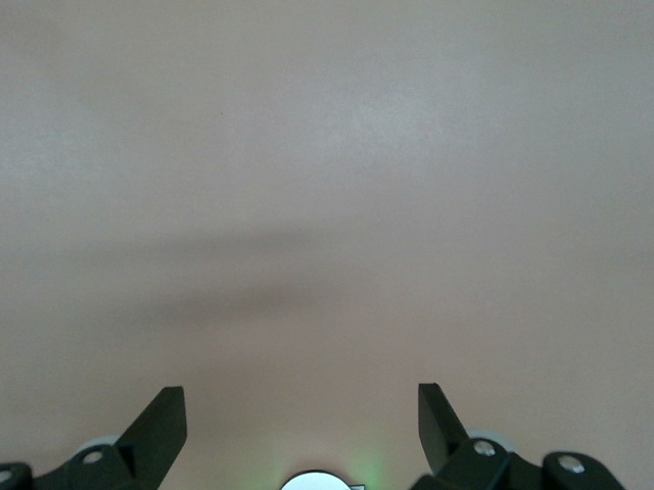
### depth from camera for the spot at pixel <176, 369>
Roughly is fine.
about 27 inches

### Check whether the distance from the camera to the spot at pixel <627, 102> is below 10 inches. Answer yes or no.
no

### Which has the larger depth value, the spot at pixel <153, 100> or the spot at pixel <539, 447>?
the spot at pixel <539, 447>

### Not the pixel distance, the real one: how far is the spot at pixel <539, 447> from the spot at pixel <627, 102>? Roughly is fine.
about 24 inches

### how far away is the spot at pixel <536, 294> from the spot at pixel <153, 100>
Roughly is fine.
about 27 inches

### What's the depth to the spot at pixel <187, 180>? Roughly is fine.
about 25 inches

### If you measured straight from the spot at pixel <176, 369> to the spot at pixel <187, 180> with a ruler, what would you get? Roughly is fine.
about 13 inches

